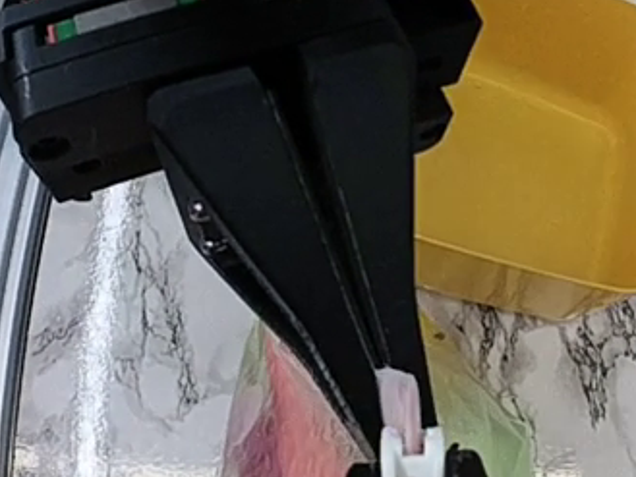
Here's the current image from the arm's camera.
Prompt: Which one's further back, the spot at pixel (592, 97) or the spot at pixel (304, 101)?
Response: spot at pixel (592, 97)

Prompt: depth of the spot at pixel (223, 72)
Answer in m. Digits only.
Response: 0.111

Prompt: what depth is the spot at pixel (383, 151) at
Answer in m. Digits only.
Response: 0.111

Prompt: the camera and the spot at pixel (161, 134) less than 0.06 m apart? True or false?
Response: false

